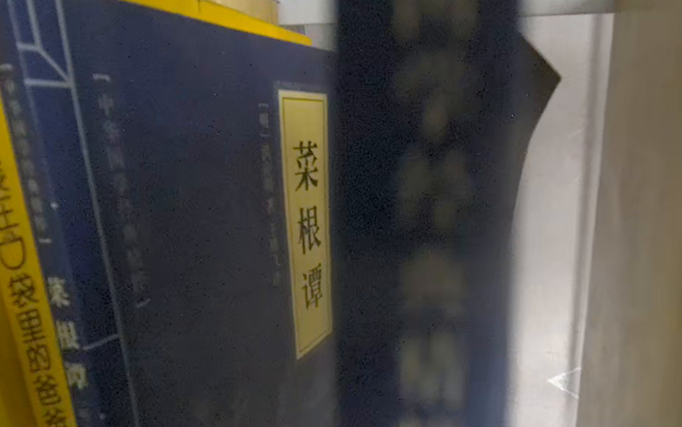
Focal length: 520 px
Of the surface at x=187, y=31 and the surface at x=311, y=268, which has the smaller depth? The surface at x=187, y=31.
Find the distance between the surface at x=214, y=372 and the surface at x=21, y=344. 1.9 inches.
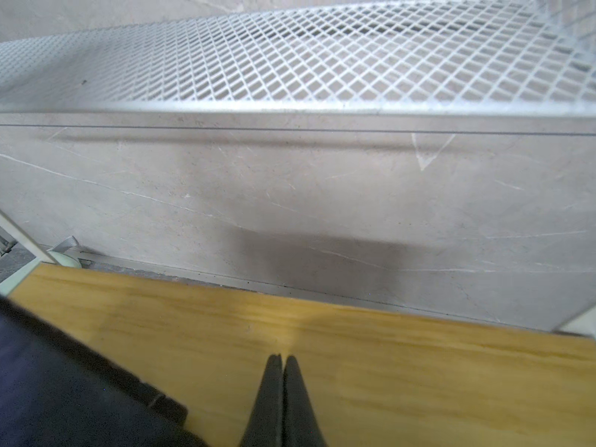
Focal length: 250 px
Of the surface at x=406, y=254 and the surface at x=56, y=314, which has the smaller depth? The surface at x=56, y=314.
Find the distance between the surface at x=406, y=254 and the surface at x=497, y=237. 3.2 inches.
